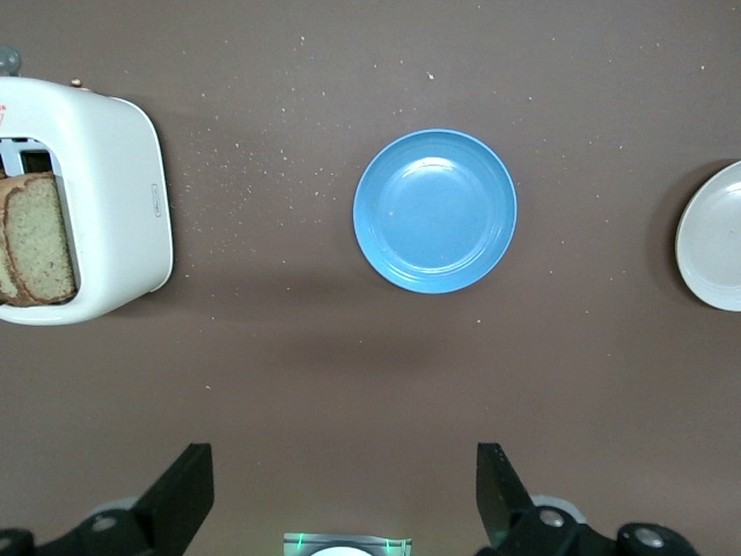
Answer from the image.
Judged by distance to the camera, the bread seen at 37,277 versus the blue plate seen at 435,199 is closer.
To place the white toaster seen at 98,139 at the blue plate seen at 435,199, the robot would have to move it horizontally to the right in the image.
direction to move the blue plate seen at 435,199 to reach the bread seen at 37,277, left or right: left
Toward the bread seen at 37,277, the white toaster seen at 98,139 must move in the image in this vertical direction: down.
